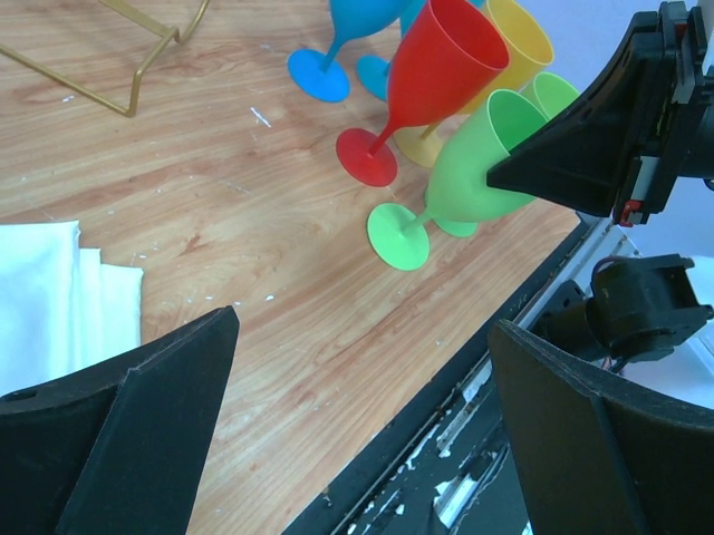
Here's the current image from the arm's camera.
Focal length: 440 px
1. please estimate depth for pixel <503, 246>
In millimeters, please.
521 mm
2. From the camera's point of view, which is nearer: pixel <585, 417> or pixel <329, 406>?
pixel <585, 417>
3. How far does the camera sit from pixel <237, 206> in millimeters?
366 mm
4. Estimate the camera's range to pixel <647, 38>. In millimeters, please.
204 mm
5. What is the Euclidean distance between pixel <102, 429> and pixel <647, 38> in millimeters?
261 mm
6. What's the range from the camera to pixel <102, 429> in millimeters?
75 mm
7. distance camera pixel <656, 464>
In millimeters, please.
64 mm
